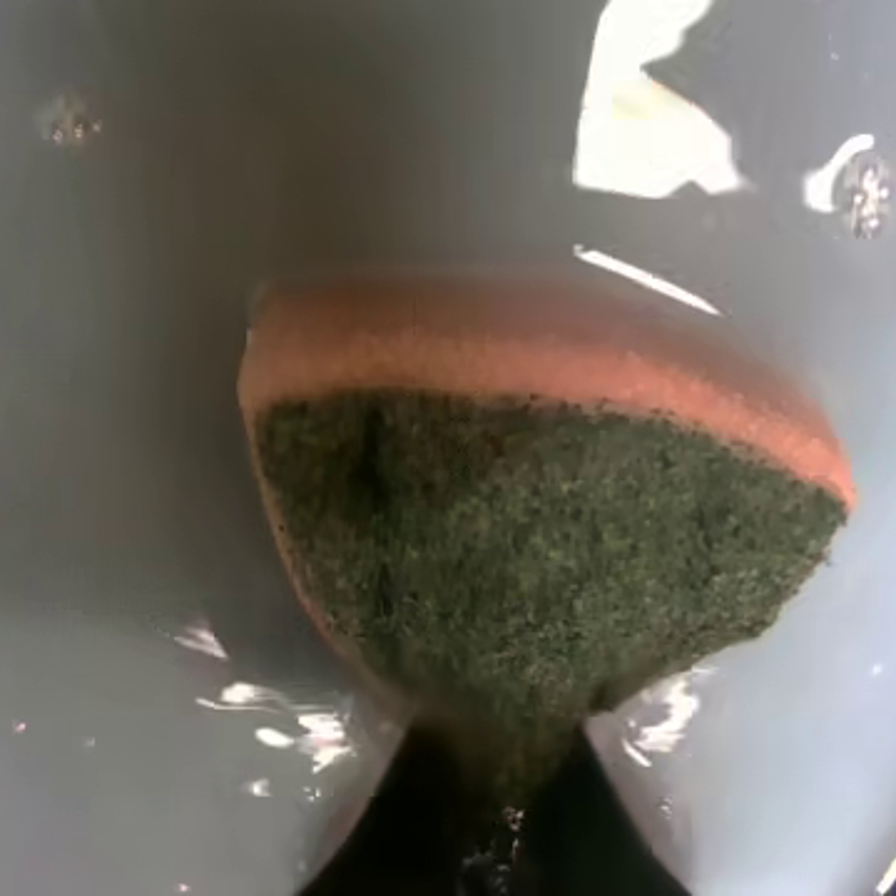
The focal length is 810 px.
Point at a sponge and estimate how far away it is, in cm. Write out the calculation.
Position in the image: (543, 561)
Edges: (336, 279), (703, 655)
Size in pixels = √((703 - 336)² + (655 - 279)²) = 525 px
Actual size ≈ 5.2 cm
Distance = focal length · actual size / size in pixels = 810 · 5.2 / 525 = 8.0 cm
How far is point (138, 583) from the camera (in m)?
0.085
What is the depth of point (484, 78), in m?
0.068
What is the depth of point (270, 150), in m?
0.070
